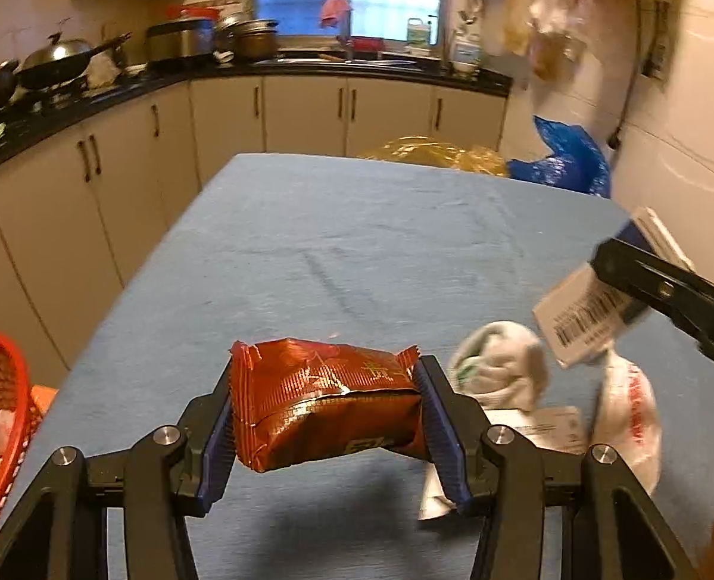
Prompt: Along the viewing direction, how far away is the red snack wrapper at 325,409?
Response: 91 mm.

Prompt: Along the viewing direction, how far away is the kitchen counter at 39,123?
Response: 577 mm.

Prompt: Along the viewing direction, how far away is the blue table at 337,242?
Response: 352 mm.

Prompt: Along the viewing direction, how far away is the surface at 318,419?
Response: 90 mm.

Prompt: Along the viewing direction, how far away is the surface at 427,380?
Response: 106 mm.

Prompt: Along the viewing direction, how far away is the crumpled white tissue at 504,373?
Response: 178 mm.

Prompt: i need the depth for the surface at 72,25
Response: 926 mm.

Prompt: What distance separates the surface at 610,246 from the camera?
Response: 122 mm.

